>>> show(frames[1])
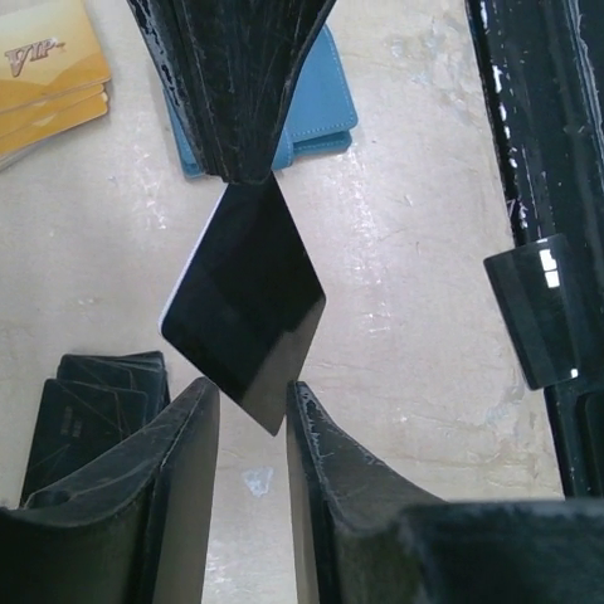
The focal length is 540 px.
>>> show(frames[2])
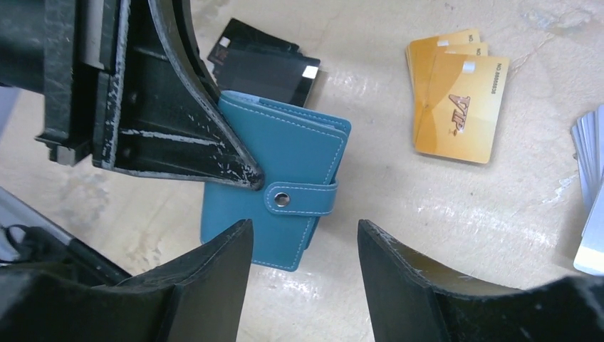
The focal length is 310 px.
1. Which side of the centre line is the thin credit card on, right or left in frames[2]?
right
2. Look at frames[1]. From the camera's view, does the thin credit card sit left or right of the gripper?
left
